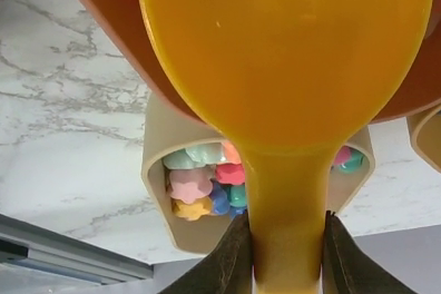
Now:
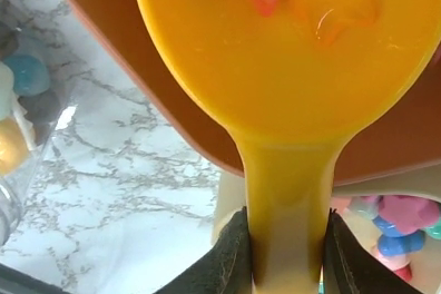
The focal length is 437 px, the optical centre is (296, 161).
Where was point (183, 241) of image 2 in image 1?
[106, 159]
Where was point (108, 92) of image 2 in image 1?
[45, 19]
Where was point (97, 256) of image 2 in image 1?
[7, 171]
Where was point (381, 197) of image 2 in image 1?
hidden
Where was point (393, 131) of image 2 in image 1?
hidden
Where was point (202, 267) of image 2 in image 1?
on the gripper
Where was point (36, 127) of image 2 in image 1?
out of view
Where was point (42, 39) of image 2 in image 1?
out of view
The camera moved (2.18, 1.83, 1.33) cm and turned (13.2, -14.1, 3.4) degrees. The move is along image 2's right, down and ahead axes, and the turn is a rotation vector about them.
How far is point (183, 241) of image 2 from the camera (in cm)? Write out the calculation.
Same point in image 1: (106, 159)
Lens distortion: small
With the camera's turn undone = (106, 159) rotated by (-13.2, 14.1, -3.4) degrees = (224, 266)
Disparity in x = 224 - 183 = 41 px
Pixels from centre = 224 - 296 = -72 px
Depth = (focal length * move right - pixels from centre * move ahead) / disparity = (437 * 2.18 - (-72) * 1.33) / 41 = (952.66 - (-95.76)) / 41 = 1048.42 / 41 = 25.6 cm
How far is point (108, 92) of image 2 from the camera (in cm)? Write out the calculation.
Same point in image 1: (45, 19)
Lens distortion: small
With the camera's turn undone = (45, 19) rotated by (-13.2, 14.1, -3.4) degrees = (176, 143)
Disparity in x = 176 - 108 = 68 px
Pixels from centre = 176 - 296 = -120 px
Depth = (focal length * move right - pixels from centre * move ahead) / disparity = (437 * 2.18 - (-120) * 1.33) / 68 = (952.66 - (-159.6)) / 68 = 1112.26 / 68 = 16.4 cm
